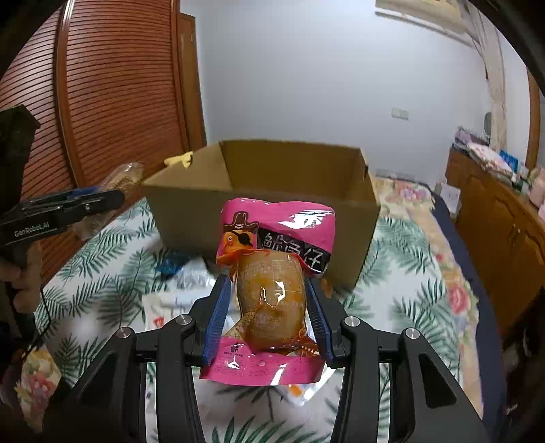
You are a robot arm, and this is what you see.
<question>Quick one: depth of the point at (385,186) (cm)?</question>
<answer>About 105.5cm.</answer>
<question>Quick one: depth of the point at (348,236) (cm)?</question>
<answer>About 20.4cm.</answer>
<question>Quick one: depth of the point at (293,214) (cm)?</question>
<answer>About 12.9cm.</answer>
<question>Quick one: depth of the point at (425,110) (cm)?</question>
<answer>About 126.0cm.</answer>
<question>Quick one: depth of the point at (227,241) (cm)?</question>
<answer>About 12.3cm.</answer>
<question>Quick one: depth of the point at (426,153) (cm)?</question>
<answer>About 147.6cm.</answer>
